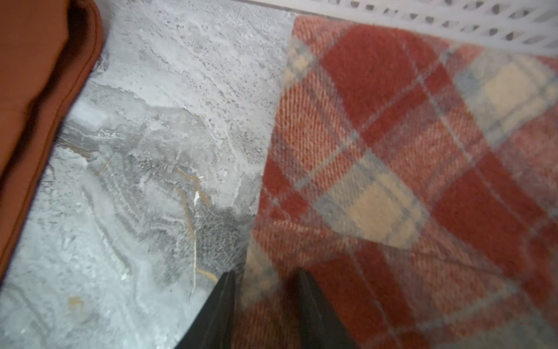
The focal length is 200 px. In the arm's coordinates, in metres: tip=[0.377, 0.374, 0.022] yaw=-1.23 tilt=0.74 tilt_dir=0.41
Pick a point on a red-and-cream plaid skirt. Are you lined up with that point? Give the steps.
Red-and-cream plaid skirt: at (392, 151)
Where the gripper would land if lowered vertically: (271, 283)
Offset right in the image ≈ 0.065 m
Offset up in the image ≈ 0.062 m
Image right, in the arm's axes = (cos(yaw), sin(yaw)) = (cos(-1.23), sin(-1.23)) = (0.334, -0.942)
Image up, in the arm's axes = (-sin(yaw), cos(yaw)) = (0.942, 0.334)
Move = offset right · image right + offset up · image up = 0.065 · (0.334, -0.942) + 0.062 · (0.942, 0.334) = (0.080, -0.041) m
Target = tip + move = (0.377, 0.374) + (0.080, -0.041) = (0.457, 0.333) m
Distance to move = √(0.080² + (-0.041)²) = 0.090 m
Lined up (within 0.02 m)? 0.090 ≥ 0.02, so no
